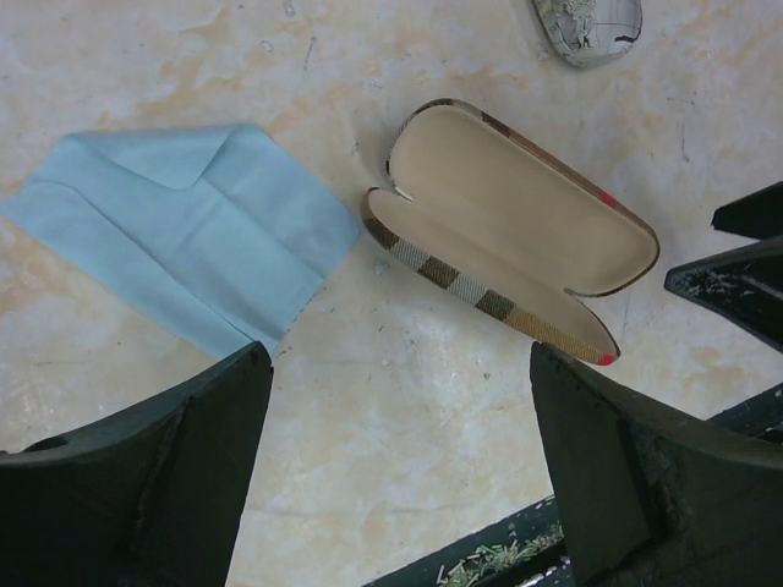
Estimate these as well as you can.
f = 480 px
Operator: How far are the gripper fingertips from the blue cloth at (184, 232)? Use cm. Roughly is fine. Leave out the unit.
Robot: 14
